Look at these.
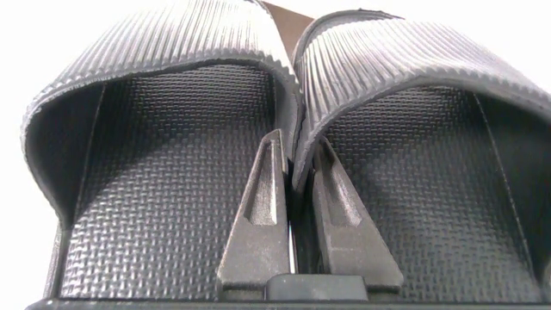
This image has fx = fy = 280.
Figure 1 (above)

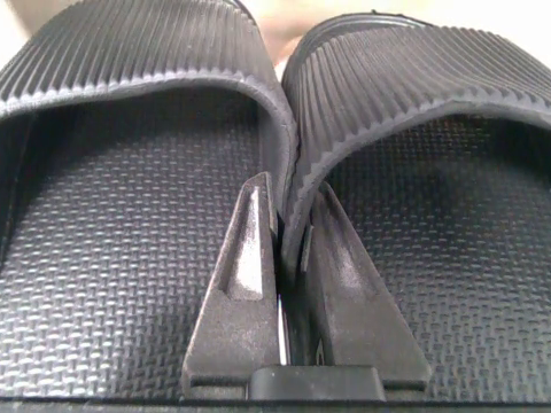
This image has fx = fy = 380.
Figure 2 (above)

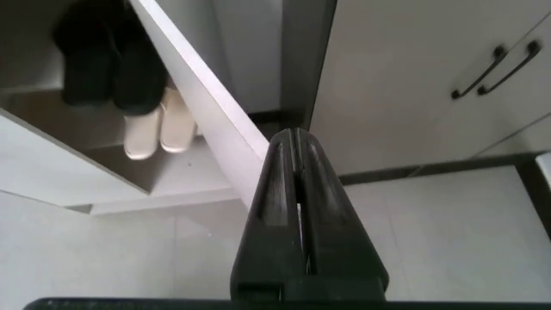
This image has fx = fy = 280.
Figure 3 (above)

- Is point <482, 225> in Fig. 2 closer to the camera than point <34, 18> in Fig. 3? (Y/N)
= Y
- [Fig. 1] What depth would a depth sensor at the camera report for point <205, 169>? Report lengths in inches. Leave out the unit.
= 5.9
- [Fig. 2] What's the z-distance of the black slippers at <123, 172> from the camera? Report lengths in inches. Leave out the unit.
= 8.7
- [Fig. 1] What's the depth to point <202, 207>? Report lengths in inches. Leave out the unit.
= 5.6
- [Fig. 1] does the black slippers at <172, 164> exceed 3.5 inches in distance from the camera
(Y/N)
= Y
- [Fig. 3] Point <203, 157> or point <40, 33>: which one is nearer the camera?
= point <40, 33>
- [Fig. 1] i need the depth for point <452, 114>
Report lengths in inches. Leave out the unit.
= 6.7
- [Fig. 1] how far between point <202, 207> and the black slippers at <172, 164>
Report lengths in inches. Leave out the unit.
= 1.2
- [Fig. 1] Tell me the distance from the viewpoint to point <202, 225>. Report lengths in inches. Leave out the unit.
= 5.4
